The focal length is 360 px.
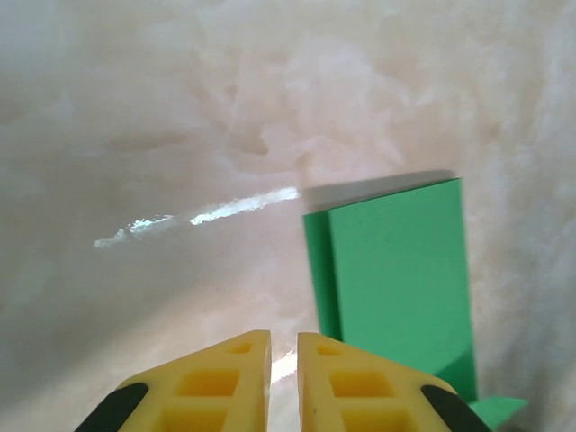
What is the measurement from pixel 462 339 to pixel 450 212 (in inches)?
2.73

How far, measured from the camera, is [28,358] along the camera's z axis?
8.8cm

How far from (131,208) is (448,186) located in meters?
0.147

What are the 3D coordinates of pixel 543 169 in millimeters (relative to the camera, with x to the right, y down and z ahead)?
(171, -32, 229)

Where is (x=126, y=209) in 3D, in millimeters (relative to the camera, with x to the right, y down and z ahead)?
(-43, -3, 99)

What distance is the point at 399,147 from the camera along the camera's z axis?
156 mm

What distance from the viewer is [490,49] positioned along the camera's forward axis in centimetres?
19.1

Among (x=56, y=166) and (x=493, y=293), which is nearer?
(x=56, y=166)

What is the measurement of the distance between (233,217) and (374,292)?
73 millimetres

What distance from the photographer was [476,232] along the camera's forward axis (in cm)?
19.1

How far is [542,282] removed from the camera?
0.235 metres

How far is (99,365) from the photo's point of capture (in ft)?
0.318

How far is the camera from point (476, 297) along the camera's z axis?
0.194 meters

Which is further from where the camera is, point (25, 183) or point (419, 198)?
point (419, 198)

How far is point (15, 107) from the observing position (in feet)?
0.277

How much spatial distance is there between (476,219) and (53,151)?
19.3cm

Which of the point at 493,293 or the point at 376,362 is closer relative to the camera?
the point at 376,362

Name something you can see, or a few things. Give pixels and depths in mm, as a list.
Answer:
- folded paper (396, 271): 158 mm
